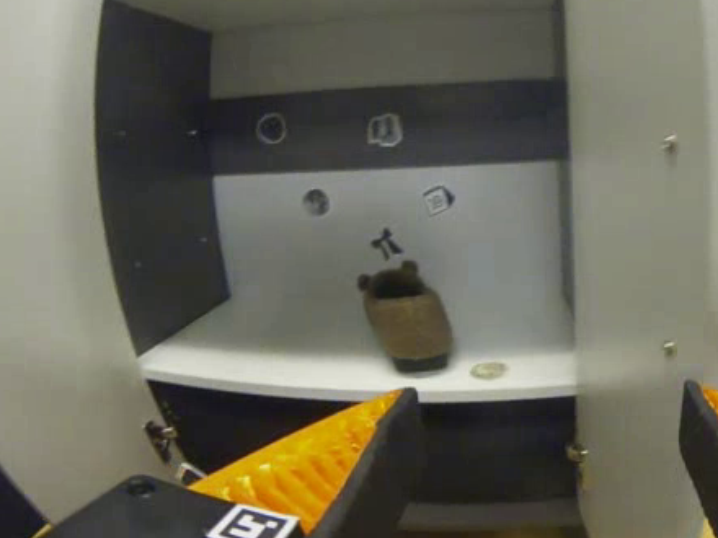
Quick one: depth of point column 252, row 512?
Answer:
That's 92mm.
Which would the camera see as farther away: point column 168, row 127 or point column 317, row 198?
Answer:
Looks like point column 317, row 198.
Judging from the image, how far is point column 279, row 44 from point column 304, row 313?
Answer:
423mm or so.
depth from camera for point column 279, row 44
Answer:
Its depth is about 687mm.
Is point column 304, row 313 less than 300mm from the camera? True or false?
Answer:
false
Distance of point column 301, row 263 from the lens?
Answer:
It's roughly 768mm from the lens.
